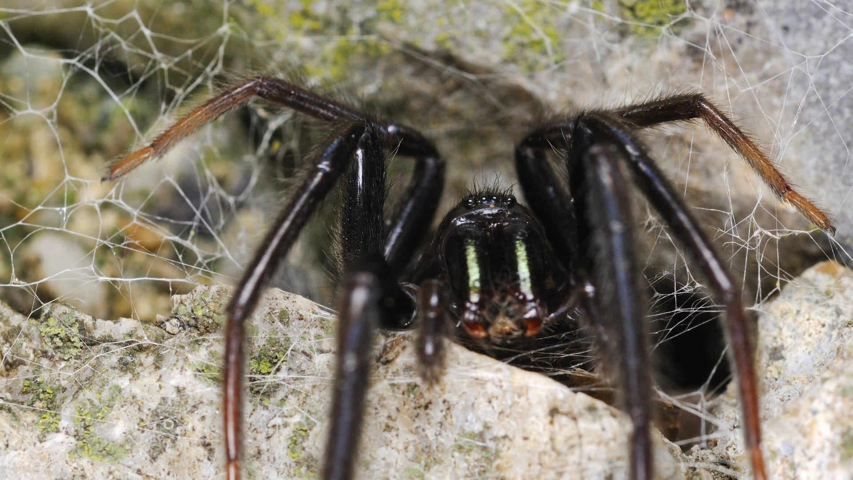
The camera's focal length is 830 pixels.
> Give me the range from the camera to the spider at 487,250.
approx. 3.1 centimetres
